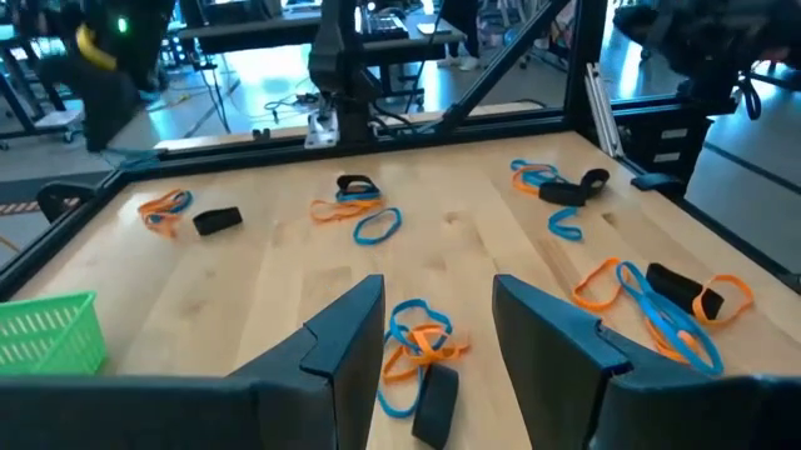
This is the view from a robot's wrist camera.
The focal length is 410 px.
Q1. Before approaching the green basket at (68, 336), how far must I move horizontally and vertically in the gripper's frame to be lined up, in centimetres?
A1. 24.9 centimetres left / 11.4 centimetres down

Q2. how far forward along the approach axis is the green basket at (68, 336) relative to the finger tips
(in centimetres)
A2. 14.4 centimetres

